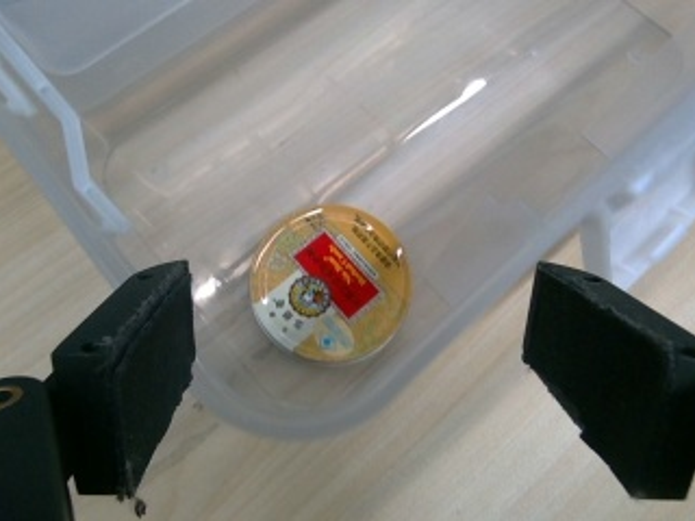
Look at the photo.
Input: Is point <667, 218> located more distant from the camera compared to point <209, 291>?
Options: Yes | No
Output: No
Input: Is point <307, 37> located more distant from the camera compared to point <298, 370>?
Options: Yes | No
Output: Yes
Input: Is point <270, 168> located more distant from the camera compared to point <137, 296>?
Options: No | Yes
Output: Yes
Input: Please tell me the depth of point <194, 35> as seen from the camera.
Options: 0.135 metres | 0.263 metres
Output: 0.263 metres
Input: What is the true 3D distance from point <137, 296> to point <270, 168>?
Options: 0.094 metres | 0.318 metres | 0.173 metres
Output: 0.173 metres
